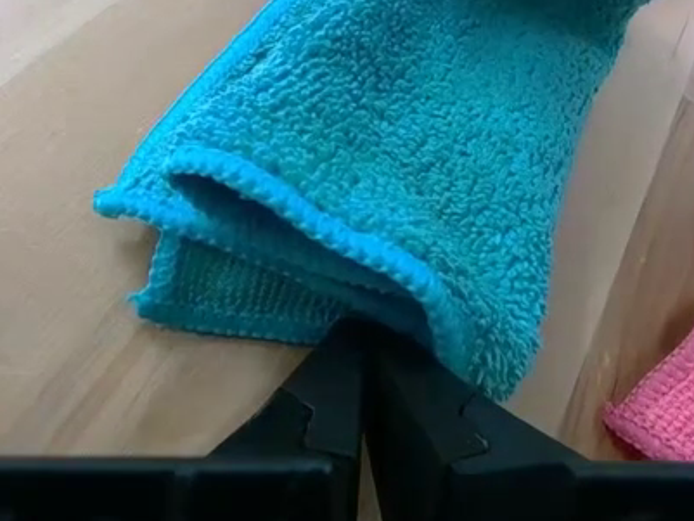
distance camera to point 378,37 (cm):
10.6
depth of point 151,310 (cm):
9.9
camera-to-point 594,237 distance (cm):
14.1
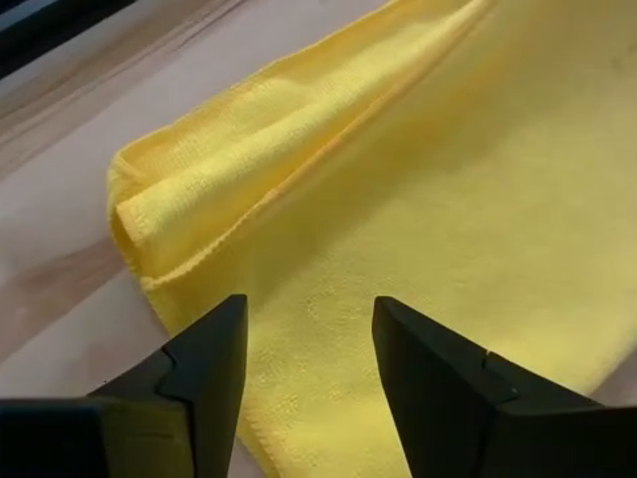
distance camera to point 90,262 (cm):
15.3
depth of point 276,191 (cm):
16.8
camera-to-point 360,35 distance (cm):
19.6
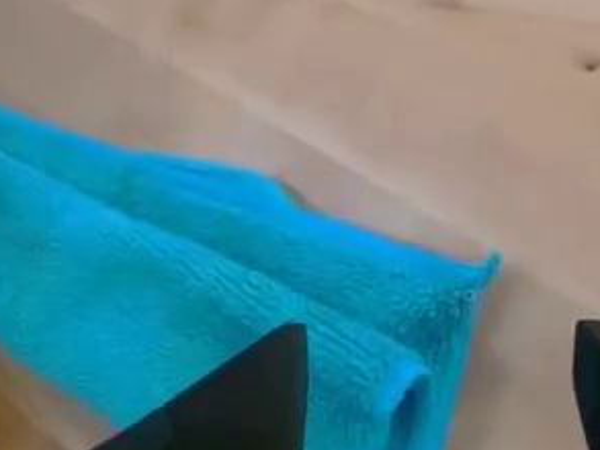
distance camera to point 156,195 (cm):
22.5
depth of point 592,234 (cm):
15.5
camera-to-point 506,330 distance (cm):
16.3
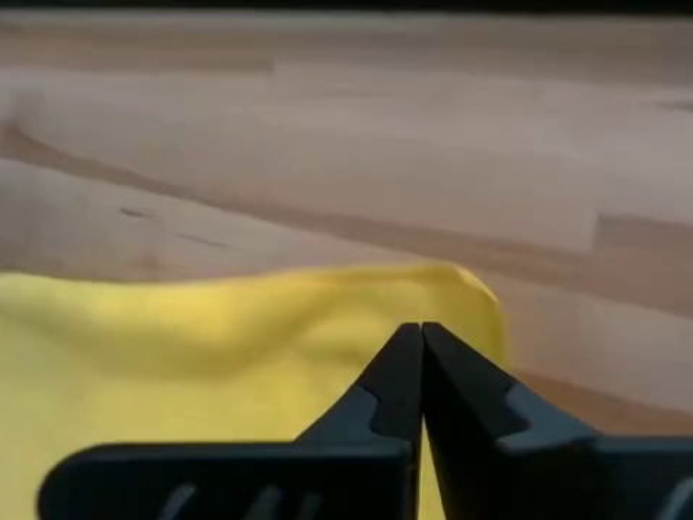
distance camera to point 613,160 (cm):
15.0
depth of point 386,423 (cm):
6.1
camera-to-point 358,80 distance (cm):
19.9
